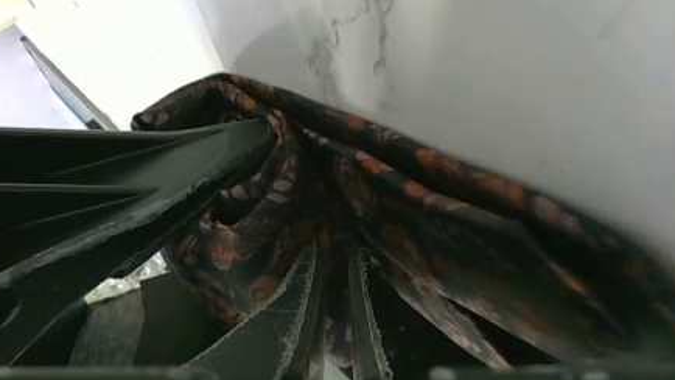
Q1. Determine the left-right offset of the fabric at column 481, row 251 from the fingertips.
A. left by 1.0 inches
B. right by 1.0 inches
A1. B

